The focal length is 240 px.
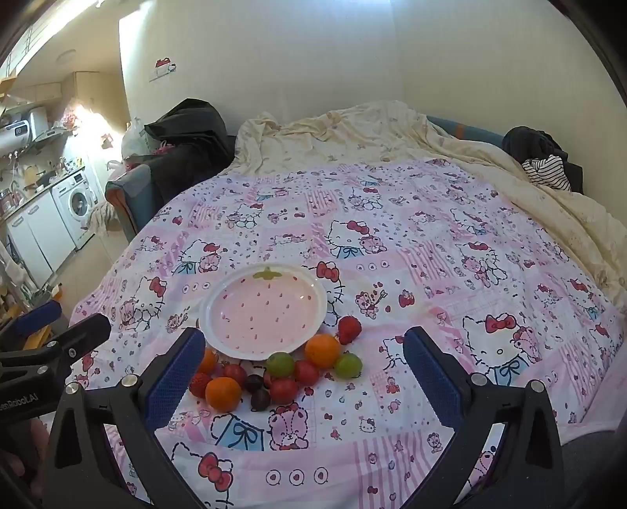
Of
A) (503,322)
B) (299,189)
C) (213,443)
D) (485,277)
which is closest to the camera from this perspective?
(213,443)

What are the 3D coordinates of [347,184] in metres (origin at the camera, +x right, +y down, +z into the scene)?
(0.133, -0.231, 0.701)

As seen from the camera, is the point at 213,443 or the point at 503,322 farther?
the point at 503,322

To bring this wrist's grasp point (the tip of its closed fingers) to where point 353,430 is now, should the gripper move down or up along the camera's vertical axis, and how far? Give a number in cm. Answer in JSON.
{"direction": "down", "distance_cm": 13.5}

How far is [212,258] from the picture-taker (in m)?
0.461

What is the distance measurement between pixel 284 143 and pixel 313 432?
4.570 feet

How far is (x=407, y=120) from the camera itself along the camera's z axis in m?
1.190

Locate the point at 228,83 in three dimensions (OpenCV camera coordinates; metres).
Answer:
(-0.499, -1.177, 1.234)

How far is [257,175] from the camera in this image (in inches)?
38.13

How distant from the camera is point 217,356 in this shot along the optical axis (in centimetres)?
30.2

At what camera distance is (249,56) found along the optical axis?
1.146 metres

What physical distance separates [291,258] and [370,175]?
0.520m

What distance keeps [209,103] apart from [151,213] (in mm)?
1036

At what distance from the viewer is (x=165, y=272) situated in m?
0.428

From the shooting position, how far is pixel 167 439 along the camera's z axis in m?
0.179

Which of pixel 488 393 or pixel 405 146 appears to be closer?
pixel 488 393

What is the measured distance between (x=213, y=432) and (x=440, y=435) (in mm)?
240

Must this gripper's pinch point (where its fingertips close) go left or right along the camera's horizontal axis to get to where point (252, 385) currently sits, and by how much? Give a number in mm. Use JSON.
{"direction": "left", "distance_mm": 62}

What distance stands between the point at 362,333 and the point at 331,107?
1.574 m

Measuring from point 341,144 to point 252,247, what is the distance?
3.284 feet

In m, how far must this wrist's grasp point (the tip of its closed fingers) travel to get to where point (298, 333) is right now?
0.216

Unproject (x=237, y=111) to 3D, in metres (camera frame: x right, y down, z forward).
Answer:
(-0.442, -0.999, 1.351)

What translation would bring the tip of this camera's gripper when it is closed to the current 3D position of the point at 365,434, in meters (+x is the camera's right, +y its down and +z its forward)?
(0.060, 0.135, 0.058)

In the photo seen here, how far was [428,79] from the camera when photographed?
1.048m

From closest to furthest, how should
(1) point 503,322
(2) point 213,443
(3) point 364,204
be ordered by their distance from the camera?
(2) point 213,443, (1) point 503,322, (3) point 364,204

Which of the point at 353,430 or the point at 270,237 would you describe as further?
the point at 270,237

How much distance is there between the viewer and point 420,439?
0.564 ft
